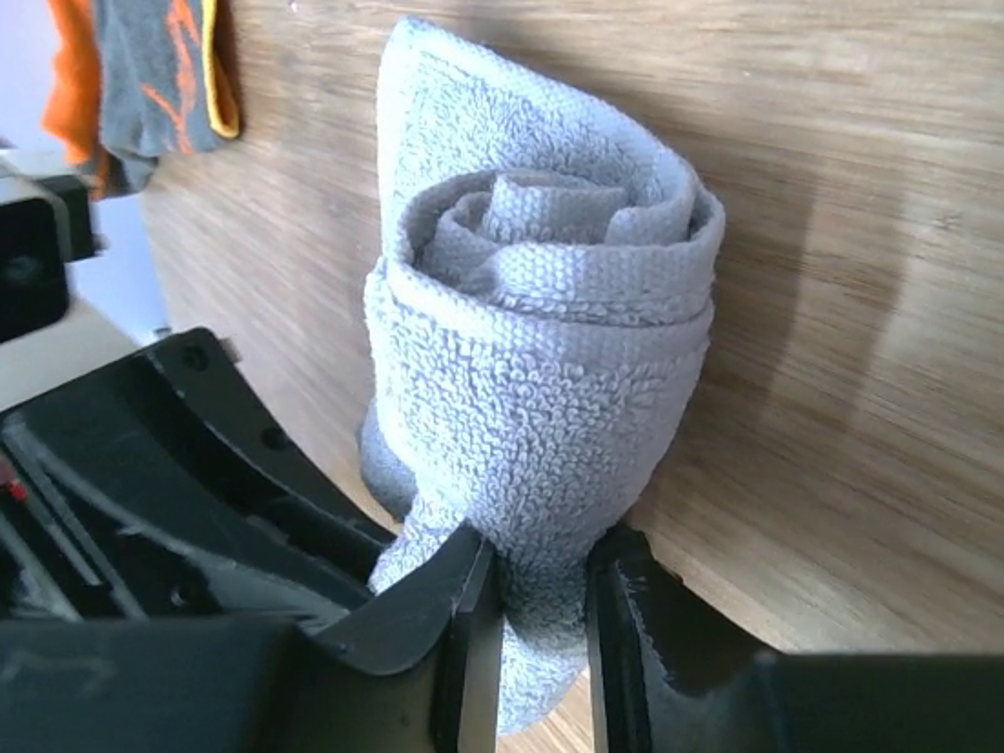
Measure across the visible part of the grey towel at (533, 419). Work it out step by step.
Actual span ≈ 13.2 cm
Endpoints: (514, 731), (555, 83)
Apparent span = sqrt((555 - 514)^2 + (731 - 83)^2) = 649 px
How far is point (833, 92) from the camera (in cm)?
9.8
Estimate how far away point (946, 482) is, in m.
0.102
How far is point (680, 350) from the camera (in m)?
0.105
